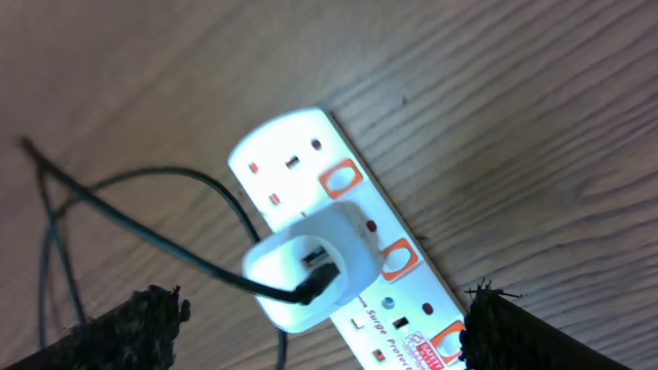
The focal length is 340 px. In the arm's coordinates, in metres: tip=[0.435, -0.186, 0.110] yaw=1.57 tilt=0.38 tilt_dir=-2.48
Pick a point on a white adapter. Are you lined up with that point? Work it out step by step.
White adapter: at (327, 237)
Spot straight below the gripper: (359, 241)
Gap right in the image ≈ -0.014 m
Gap up in the image ≈ 0.002 m
Image right, in the arm's axes = (cos(yaw), sin(yaw)) = (cos(1.57), sin(1.57)) = (0.001, 1.000)
Image up, in the arm's axes = (-sin(yaw), cos(yaw)) = (-1.000, 0.001)
Move = gap right * image right + gap up * image up = -0.014 * (0.001, 1.000) + 0.002 * (-1.000, 0.001) = (-0.002, -0.014) m
Target = tip + move = (0.435, -0.186) + (-0.002, -0.014) = (0.433, -0.200) m
Length of the move = sqrt((-0.002)^2 + (-0.014)^2) = 0.014 m
Lined up (within 0.02 m)? 0.014 < 0.02, so yes
